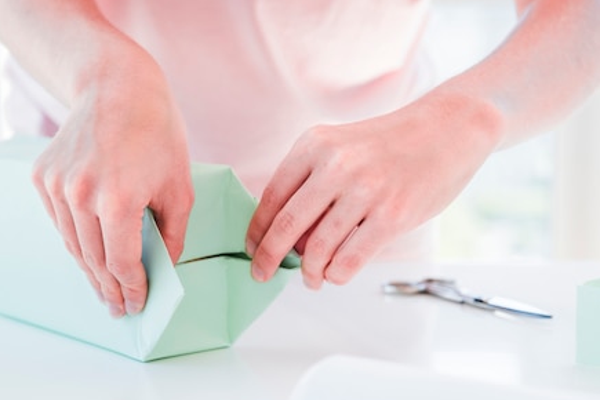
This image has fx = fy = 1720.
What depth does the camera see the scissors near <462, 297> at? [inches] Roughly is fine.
52 in
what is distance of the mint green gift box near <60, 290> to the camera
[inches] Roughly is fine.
48 in
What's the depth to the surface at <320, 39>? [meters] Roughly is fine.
1.50 m
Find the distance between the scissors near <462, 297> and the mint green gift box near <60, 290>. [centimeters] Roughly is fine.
32 cm
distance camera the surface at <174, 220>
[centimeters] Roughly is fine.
113 cm
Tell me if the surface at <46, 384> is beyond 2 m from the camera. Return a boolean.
false
